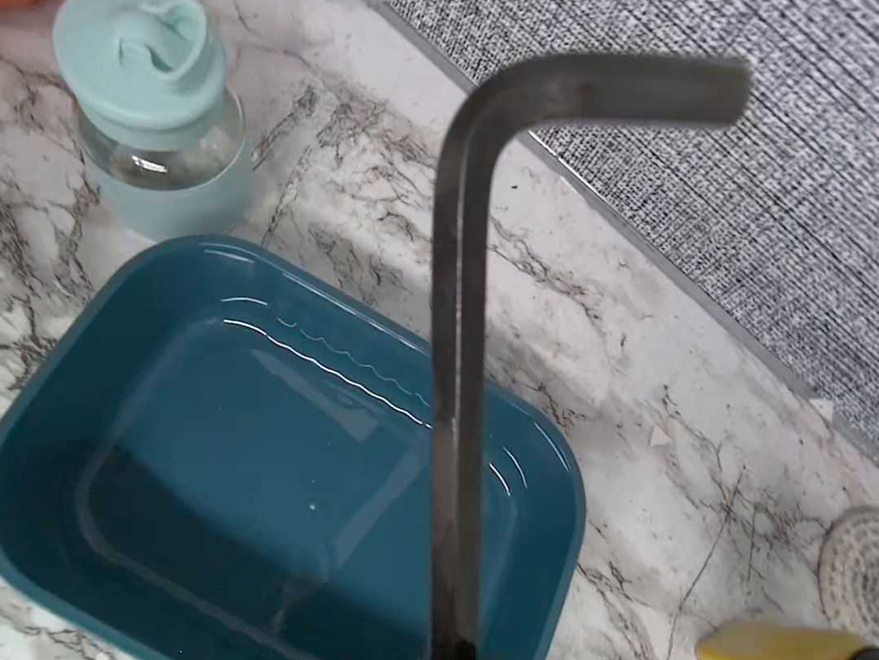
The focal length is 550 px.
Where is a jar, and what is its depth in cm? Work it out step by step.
Location: (141, 55)
Endpoints: (74, 126), (228, 90)
Size in the image = √((228 - 74)² + (126 - 90)²) = 158 px
Actual size ≈ 7.1 cm
Distance = focal length · actual size / size in the image = 550 · 7.1 / 158 = 24.7 cm
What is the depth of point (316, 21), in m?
0.403
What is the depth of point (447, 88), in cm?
41.1
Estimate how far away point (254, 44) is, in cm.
38.3
